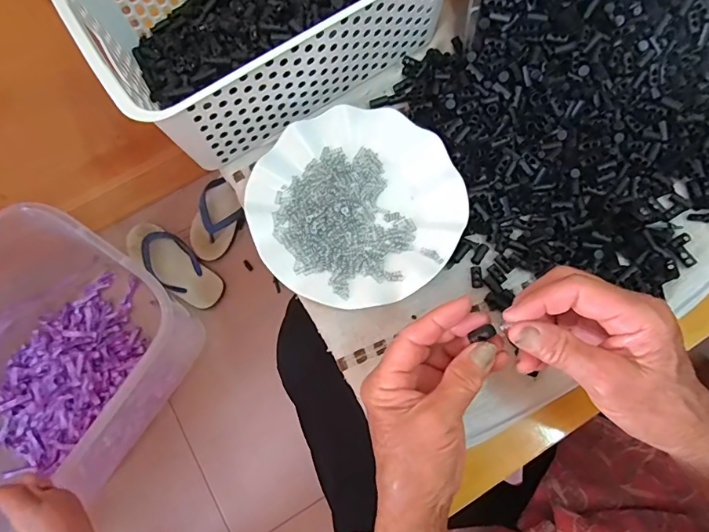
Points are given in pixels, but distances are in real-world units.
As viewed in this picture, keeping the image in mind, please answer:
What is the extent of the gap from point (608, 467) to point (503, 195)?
10.80 inches

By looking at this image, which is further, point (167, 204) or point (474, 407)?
point (167, 204)

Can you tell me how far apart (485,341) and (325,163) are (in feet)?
0.721

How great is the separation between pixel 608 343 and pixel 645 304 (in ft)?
0.101

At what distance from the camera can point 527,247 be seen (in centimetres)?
38.4

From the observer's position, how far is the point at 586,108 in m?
0.401

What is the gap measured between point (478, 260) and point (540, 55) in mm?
186

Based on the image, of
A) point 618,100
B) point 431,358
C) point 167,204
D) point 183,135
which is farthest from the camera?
point 167,204

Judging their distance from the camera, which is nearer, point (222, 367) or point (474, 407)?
point (474, 407)

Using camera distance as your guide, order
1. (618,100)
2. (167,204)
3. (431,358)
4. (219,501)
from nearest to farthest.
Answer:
(431,358) < (618,100) < (219,501) < (167,204)

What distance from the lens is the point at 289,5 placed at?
0.402 metres

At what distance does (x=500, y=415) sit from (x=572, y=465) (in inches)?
5.56

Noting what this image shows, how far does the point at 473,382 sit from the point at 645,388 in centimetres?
9.3

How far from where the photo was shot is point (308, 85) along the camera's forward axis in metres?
0.389

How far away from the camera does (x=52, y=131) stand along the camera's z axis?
2.393ft

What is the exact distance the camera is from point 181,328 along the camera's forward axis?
0.832 m

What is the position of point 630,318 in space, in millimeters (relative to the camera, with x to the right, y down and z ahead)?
(157, 30, 252)

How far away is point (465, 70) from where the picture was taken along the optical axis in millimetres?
394

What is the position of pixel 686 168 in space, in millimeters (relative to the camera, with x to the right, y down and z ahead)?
(293, -86, 390)

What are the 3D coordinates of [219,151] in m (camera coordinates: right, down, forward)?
(-0.120, -0.102, 0.397)

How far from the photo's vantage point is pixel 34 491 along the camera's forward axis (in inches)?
19.75

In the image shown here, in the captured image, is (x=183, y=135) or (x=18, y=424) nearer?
(x=183, y=135)

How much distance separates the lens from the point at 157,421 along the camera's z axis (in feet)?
2.748
